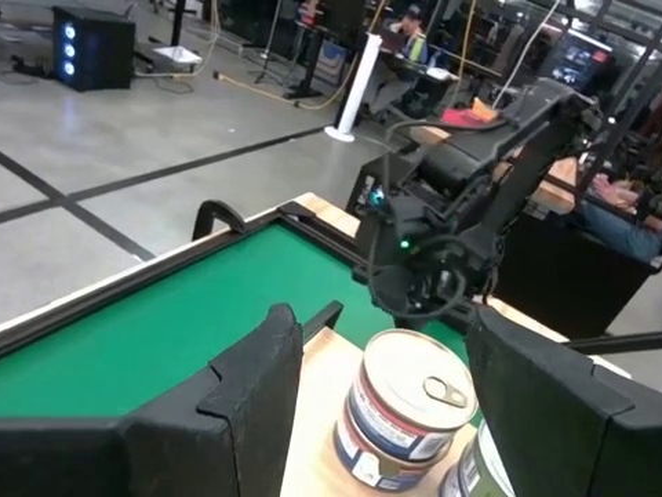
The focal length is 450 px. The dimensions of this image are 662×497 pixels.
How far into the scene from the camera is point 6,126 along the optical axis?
2.58 m

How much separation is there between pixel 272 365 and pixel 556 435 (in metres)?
0.05

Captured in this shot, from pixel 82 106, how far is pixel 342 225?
288.1cm

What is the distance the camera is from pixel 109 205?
224.9cm

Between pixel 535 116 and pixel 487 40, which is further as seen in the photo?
pixel 487 40

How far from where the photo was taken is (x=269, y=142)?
11.813ft

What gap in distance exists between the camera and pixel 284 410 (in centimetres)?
8.5

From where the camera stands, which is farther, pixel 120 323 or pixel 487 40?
pixel 487 40

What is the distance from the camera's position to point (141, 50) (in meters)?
4.08

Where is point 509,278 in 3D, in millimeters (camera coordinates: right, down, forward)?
(828, 137, 2041)

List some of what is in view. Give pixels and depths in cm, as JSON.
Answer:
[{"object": "board", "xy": [316, 391], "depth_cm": 38.3}]

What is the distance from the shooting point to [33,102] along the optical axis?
9.585ft

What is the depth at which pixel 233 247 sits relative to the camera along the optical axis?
79.4cm

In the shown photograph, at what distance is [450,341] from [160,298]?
46.6cm

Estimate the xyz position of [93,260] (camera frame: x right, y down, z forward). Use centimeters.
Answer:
(-99.5, 4.9, 188.6)

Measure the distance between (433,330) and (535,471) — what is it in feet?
2.33

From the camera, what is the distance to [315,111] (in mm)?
4715

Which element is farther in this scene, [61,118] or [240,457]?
[61,118]
